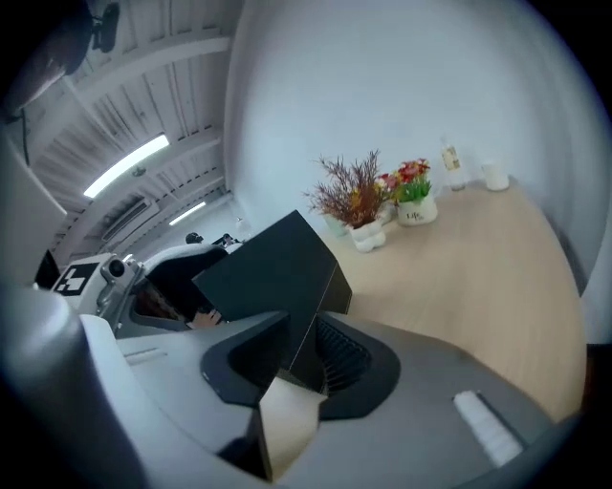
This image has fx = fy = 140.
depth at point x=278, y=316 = 9.1 cm
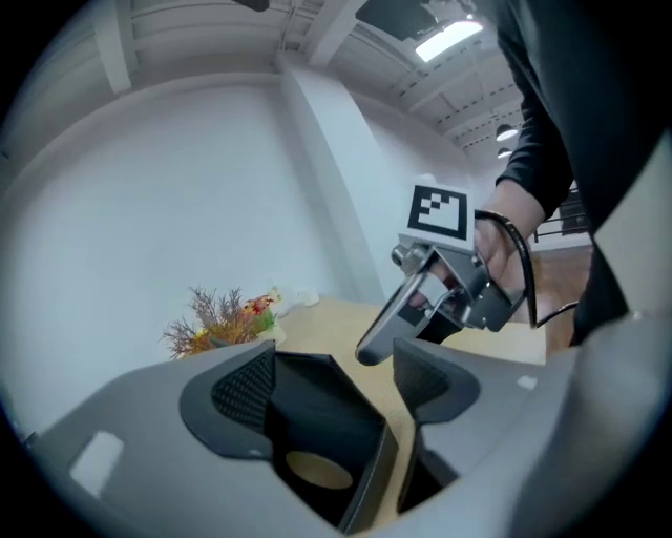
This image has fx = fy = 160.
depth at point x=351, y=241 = 105.8 cm
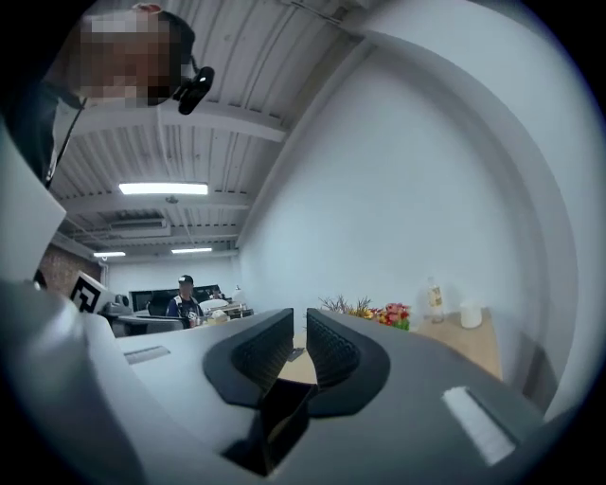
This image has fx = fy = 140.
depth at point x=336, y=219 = 109.5 cm
